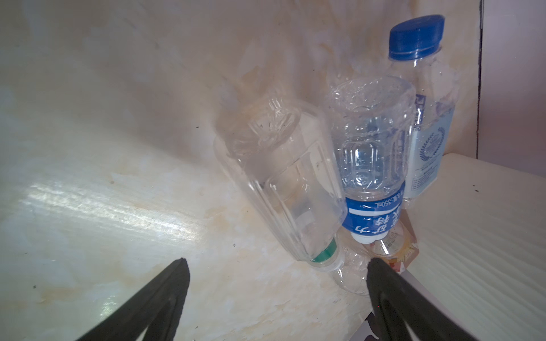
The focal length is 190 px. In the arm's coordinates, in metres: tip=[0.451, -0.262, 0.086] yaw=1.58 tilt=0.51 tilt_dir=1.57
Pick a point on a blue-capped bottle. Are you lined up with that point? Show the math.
Blue-capped bottle: at (416, 36)
Going straight down, the gripper lands at: (228, 192)
Offset right in the picture ≈ 0.130 m
Offset up in the picture ≈ 0.101 m
Picture right, in the arm's axes = (cos(yaw), sin(yaw)) = (cos(1.58), sin(1.58)) = (-0.009, 1.000)
Picture up, in the arm's axes = (-sin(yaw), cos(yaw)) = (-1.000, -0.009)
Move = offset right × picture right + offset up × picture up = 0.130 × (-0.009, 1.000) + 0.101 × (-1.000, -0.009) = (-0.102, 0.129) m
Target = tip + move = (0.451, -0.262) + (-0.102, 0.129) = (0.349, -0.133) m
Distance to move = √((-0.102)² + 0.129²) = 0.164 m
Lined up (within 0.02 m)? 0.164 ≥ 0.02, so no
